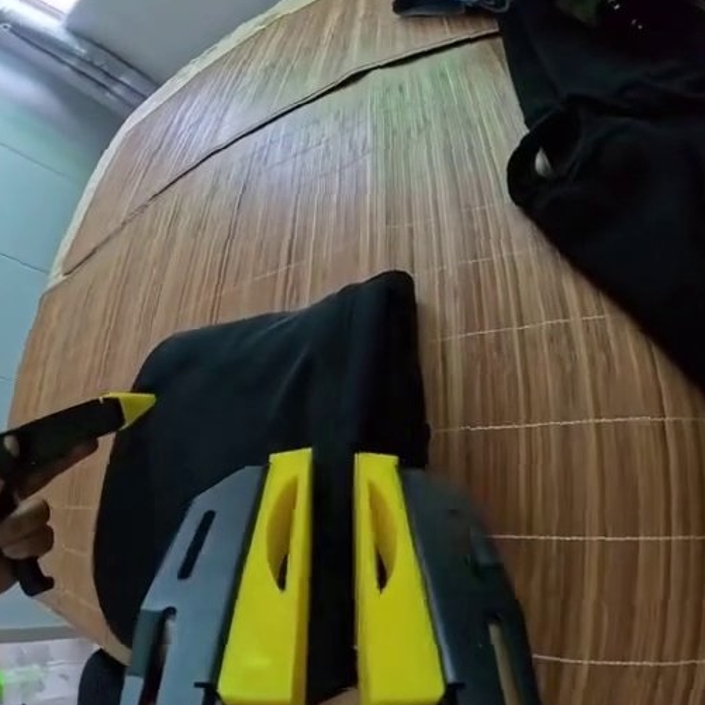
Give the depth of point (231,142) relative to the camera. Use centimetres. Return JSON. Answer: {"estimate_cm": 74.7}
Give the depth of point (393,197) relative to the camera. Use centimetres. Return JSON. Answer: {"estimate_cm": 44.4}
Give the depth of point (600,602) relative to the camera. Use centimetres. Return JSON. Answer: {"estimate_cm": 19.3}
